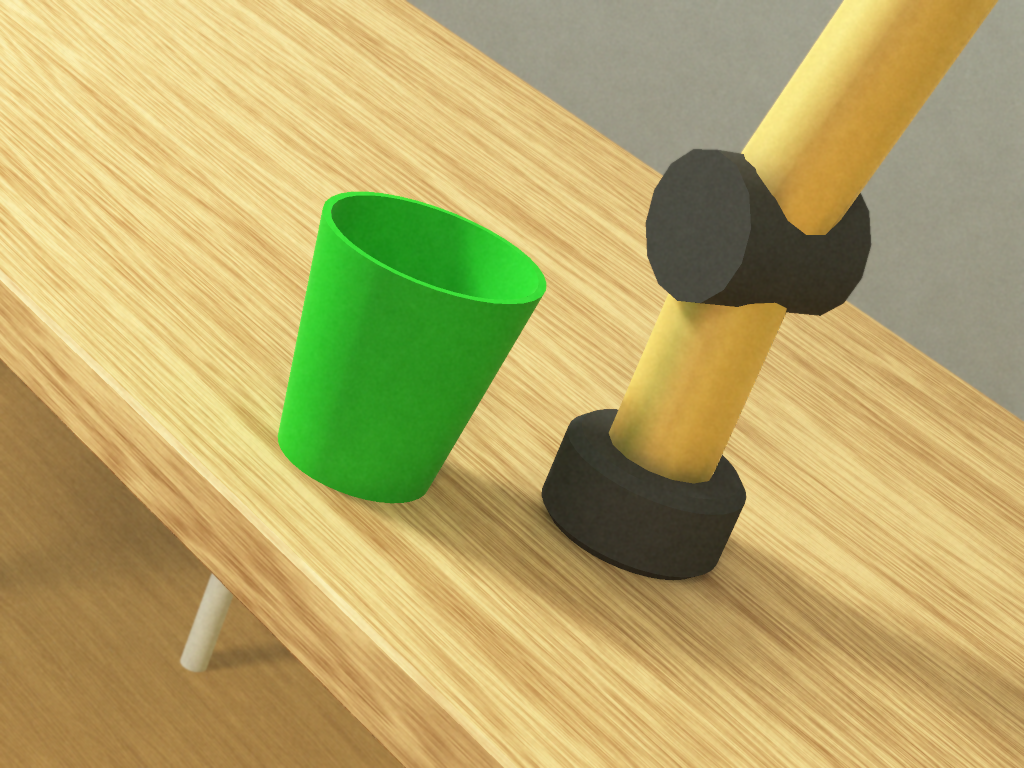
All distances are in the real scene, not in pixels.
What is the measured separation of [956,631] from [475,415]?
0.20 metres

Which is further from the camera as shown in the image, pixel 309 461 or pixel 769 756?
pixel 309 461

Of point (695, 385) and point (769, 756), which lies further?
point (695, 385)

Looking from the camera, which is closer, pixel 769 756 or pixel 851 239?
pixel 769 756

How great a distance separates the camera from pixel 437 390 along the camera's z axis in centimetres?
77.6

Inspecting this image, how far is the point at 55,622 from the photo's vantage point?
2.30m

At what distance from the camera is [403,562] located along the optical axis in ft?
2.51

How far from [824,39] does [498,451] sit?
21.3 centimetres

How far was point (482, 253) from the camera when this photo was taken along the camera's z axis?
32.45 inches

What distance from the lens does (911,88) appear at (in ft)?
2.45

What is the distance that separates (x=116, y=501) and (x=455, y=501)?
179.9cm

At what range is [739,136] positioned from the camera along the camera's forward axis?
13.039ft

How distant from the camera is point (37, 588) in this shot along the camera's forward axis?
2.35 meters

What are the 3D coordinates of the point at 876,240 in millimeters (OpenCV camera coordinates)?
(626, -246, 3913)

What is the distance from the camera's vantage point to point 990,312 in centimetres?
385.9

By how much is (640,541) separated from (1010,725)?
0.15 meters

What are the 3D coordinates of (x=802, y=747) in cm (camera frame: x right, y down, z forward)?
(9.6, 12.0, 75.2)

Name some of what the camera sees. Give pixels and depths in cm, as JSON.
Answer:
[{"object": "cup", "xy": [398, 341], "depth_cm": 76.3}]
